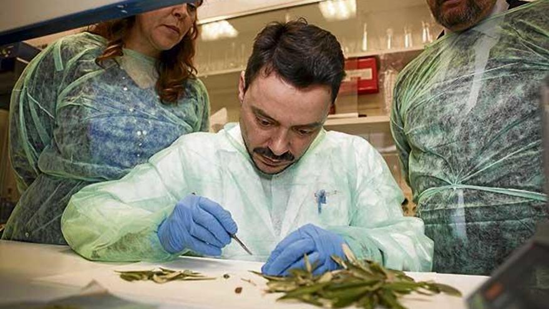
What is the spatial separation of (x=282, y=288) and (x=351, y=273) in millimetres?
119

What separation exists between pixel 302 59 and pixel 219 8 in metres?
1.12

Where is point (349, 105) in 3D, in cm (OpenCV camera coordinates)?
(41, -27, 240)

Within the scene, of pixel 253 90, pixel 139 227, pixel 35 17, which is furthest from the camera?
pixel 253 90

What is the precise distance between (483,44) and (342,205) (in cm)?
66

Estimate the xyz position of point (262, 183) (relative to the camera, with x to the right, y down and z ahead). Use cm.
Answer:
(-4, 9, 130)

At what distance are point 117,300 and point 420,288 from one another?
0.46 meters

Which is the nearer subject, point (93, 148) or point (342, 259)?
point (342, 259)

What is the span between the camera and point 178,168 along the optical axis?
1273 millimetres

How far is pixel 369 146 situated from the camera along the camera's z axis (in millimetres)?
1413

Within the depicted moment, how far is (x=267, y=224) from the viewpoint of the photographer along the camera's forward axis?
1240 millimetres

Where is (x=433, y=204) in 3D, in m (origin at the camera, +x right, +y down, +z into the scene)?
(0.47, 0.15, 1.30)

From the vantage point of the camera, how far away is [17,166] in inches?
60.9

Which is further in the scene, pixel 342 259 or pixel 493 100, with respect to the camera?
pixel 493 100

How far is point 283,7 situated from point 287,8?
0.13ft

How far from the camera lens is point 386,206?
1.24m

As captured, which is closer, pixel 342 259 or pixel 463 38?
pixel 342 259

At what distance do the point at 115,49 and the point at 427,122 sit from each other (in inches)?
41.3

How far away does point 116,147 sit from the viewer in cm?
139

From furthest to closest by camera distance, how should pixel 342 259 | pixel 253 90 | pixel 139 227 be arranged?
pixel 253 90, pixel 139 227, pixel 342 259

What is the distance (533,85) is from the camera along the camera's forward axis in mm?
1232

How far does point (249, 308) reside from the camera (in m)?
0.59

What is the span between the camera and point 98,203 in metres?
1.11
